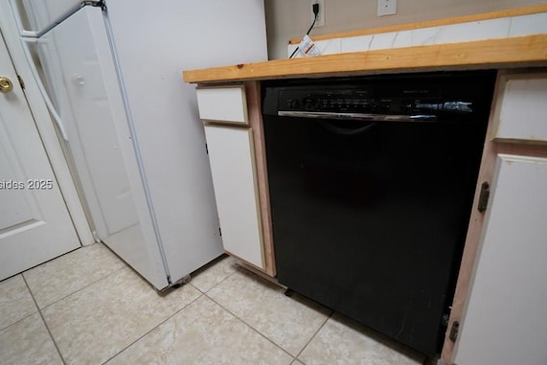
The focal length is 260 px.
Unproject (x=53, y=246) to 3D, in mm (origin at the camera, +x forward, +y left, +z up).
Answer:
(1505, 1211, -355)

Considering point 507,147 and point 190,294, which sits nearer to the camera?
point 507,147

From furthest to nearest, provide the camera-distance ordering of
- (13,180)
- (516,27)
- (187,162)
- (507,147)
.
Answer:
(13,180) → (187,162) → (516,27) → (507,147)

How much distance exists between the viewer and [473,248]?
0.55 meters

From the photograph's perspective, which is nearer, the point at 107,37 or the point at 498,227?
the point at 498,227

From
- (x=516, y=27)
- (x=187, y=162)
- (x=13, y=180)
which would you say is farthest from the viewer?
(x=13, y=180)

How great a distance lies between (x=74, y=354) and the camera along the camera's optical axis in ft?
3.06

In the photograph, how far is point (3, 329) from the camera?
107cm

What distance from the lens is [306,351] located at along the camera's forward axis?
0.86 metres

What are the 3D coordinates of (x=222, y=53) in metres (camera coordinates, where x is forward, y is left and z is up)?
(1.13, 0.21, 0.55)

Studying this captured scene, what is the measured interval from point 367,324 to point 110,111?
3.54 ft

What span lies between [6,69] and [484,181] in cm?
184

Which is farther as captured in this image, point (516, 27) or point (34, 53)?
point (34, 53)

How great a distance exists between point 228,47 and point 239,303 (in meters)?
1.08

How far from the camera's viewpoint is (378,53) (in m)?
0.51

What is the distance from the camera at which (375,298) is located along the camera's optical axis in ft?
2.50

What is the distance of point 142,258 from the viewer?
3.77ft

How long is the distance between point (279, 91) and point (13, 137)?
136cm

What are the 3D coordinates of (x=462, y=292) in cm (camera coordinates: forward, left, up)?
(60, -44, -26)

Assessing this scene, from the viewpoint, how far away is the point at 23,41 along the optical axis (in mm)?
1183

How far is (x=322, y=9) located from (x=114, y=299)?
1.55m

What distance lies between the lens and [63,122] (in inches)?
50.5

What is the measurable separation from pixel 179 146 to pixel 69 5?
532 mm
